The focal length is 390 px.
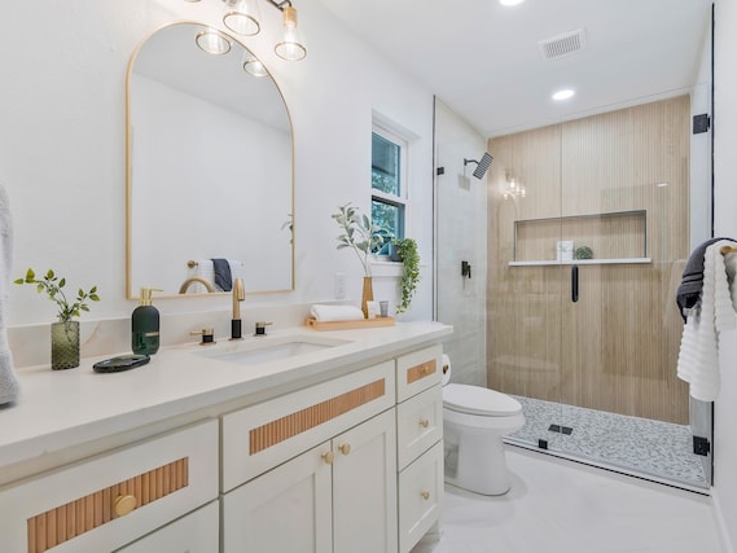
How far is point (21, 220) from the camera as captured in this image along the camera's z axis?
1.01 metres

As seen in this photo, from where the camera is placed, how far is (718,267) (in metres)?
1.19

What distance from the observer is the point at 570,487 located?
2.10m

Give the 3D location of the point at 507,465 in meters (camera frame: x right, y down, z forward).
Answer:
(0.83, 1.14, 2.34)

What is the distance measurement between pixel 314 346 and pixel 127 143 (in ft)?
3.02

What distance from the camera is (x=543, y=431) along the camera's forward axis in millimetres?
2726

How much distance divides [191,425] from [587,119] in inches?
135

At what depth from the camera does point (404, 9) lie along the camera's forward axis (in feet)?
6.38

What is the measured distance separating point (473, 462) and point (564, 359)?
58.0 inches

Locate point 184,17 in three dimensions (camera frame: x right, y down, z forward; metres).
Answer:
(-0.64, -0.90, 1.37)

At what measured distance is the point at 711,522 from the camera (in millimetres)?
1781

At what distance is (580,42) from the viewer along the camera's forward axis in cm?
217

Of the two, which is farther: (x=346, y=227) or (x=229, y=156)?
(x=346, y=227)

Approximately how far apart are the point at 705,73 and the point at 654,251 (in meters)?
1.15

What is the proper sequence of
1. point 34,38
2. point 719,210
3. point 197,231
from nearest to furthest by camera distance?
point 34,38 < point 197,231 < point 719,210

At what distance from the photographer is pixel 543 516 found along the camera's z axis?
6.07 ft

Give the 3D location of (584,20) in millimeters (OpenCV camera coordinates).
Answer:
(1115, -1322, 2007)

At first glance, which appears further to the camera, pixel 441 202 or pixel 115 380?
pixel 441 202

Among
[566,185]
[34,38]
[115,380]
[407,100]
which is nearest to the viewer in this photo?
[115,380]

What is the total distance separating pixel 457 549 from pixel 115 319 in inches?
62.0

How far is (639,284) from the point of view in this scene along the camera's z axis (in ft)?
9.47

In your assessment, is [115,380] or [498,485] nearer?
[115,380]

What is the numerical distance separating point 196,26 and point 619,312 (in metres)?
3.18
